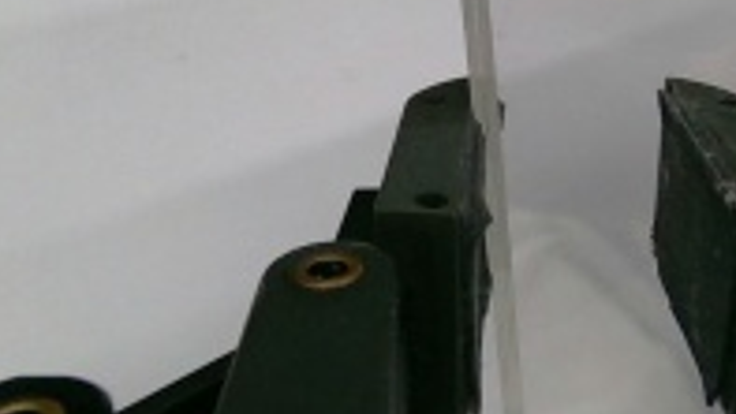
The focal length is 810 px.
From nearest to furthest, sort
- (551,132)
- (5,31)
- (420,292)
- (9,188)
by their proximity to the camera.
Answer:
(420,292) < (551,132) < (9,188) < (5,31)

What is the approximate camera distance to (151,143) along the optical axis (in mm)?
310

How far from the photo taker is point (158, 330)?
0.27 m

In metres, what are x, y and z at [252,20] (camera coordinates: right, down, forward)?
(-0.047, -0.079, 0.351)

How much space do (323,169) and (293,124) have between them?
0.077 feet

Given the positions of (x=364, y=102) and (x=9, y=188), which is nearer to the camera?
(x=9, y=188)

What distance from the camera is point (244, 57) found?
33.8 cm

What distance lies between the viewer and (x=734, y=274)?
76 mm

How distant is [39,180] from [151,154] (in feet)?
0.12

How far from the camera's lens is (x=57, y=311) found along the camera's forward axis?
27.1cm

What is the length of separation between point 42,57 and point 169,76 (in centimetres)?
4.5

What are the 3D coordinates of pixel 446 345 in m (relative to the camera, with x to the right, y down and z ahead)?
(0.008, 0.014, 0.083)

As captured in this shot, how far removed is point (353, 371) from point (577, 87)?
5.6 cm

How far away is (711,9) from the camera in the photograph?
112 millimetres

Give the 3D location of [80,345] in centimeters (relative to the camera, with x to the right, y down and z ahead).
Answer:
(-8.4, 4.1, 26.5)

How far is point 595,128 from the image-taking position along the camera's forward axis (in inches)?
4.19

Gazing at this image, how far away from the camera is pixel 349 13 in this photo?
36.1 centimetres

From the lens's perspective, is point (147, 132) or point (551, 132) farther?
point (147, 132)

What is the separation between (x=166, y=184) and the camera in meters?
0.30

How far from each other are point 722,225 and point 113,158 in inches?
10.16

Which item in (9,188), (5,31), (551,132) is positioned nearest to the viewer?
(551,132)
